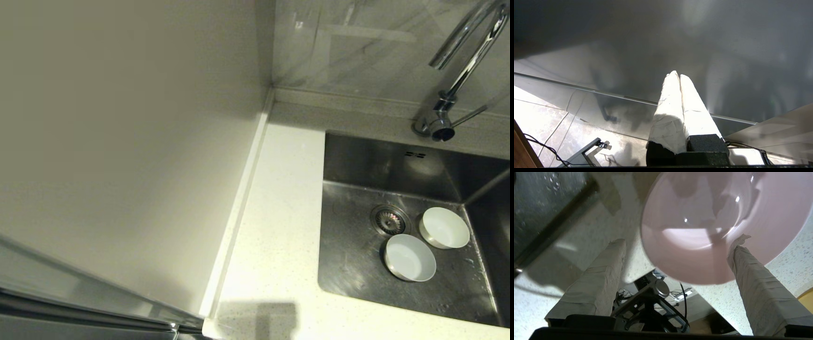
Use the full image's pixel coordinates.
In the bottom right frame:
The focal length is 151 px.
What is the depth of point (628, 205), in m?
0.140
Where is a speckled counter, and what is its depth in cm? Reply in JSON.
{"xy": [783, 270], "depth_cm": 21.4}
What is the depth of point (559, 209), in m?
0.350
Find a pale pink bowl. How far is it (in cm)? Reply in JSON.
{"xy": [712, 225], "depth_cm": 15.5}
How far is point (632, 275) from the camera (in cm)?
20.1
